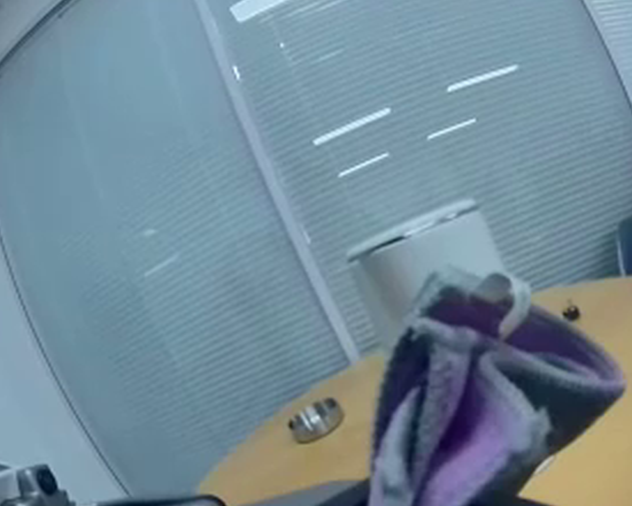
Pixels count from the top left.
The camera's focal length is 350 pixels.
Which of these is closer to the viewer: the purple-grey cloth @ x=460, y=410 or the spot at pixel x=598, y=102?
The purple-grey cloth @ x=460, y=410
